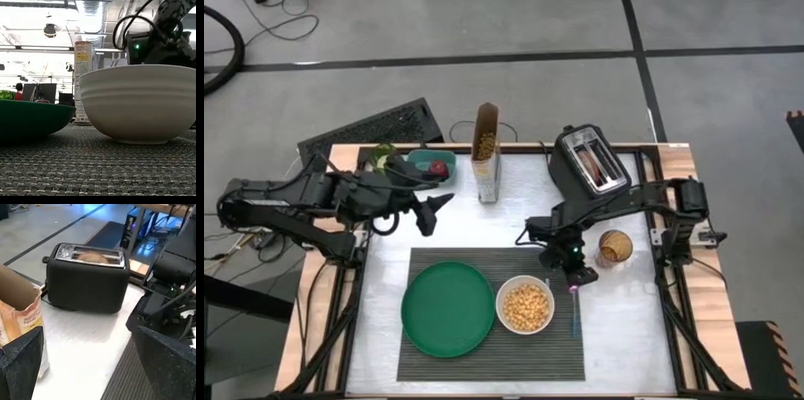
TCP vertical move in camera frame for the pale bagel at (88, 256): up
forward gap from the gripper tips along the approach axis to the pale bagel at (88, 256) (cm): 41.7
